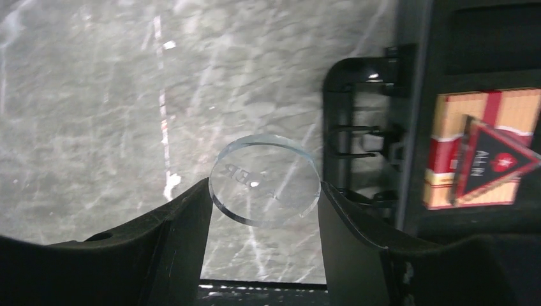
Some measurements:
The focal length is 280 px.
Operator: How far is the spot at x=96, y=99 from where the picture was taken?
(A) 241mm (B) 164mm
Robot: (A)
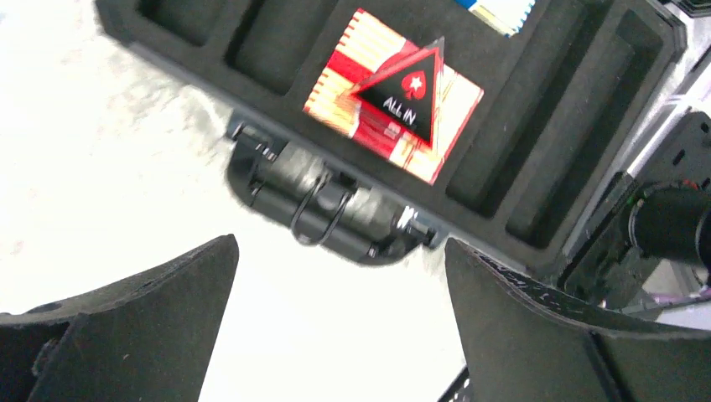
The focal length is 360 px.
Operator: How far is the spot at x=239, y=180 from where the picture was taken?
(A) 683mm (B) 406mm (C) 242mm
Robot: (C)
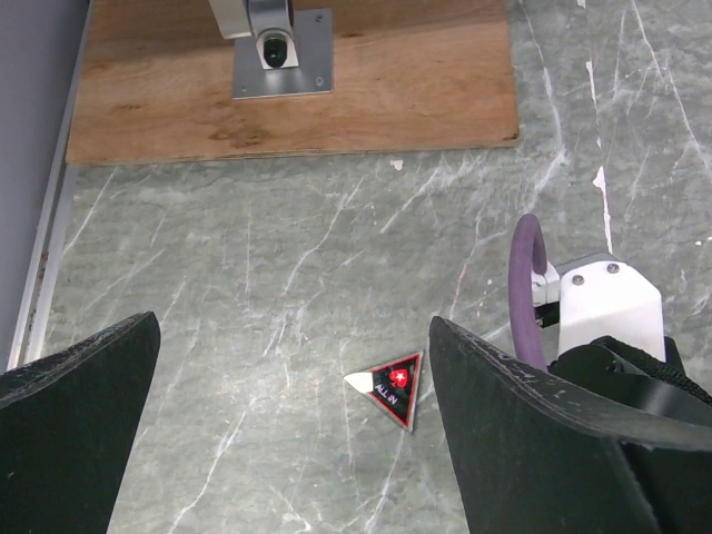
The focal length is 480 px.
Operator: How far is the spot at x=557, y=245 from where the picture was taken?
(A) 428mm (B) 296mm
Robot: (A)
